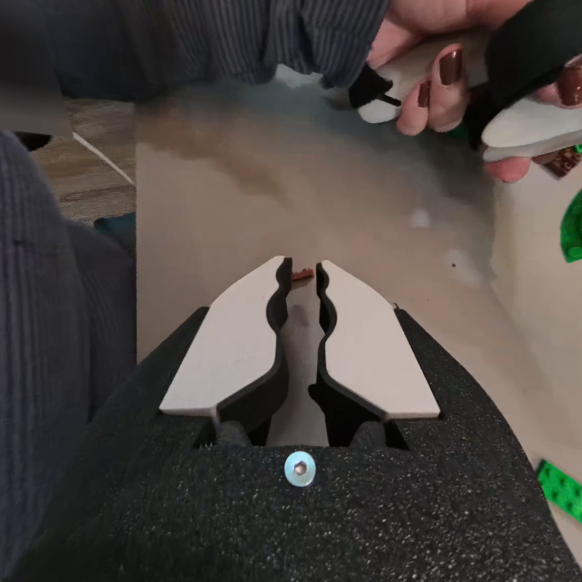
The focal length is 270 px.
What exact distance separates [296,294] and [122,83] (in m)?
0.183

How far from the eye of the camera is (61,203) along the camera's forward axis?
1.009 metres

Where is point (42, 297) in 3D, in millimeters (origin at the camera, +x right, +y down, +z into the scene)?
(-111, 3, 126)

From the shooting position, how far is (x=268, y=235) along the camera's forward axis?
0.176 m

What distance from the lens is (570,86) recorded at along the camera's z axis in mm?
89

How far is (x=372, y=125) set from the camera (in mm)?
179

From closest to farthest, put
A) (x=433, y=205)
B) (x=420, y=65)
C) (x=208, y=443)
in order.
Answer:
1. (x=208, y=443)
2. (x=420, y=65)
3. (x=433, y=205)

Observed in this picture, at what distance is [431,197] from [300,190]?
0.085m

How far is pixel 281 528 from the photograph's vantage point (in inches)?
1.72

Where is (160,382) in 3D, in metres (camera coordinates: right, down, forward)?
(-0.033, 0.023, 0.071)

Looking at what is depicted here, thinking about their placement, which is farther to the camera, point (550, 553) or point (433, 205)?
point (433, 205)

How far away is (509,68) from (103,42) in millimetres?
213

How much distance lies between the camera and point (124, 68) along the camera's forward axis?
0.172 meters

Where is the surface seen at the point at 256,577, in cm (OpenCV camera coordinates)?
(-0.5, 4.0, 4.0)

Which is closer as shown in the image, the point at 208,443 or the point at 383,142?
the point at 208,443

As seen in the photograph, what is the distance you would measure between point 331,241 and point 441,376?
0.116 meters

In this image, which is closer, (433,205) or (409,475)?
(409,475)

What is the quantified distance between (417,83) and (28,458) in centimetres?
24.5

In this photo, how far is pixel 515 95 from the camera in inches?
3.93

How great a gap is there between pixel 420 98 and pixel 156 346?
0.206 m

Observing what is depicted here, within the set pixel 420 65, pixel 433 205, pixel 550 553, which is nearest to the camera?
pixel 550 553

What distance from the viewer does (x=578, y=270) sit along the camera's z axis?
0.153 metres

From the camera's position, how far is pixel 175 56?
161mm
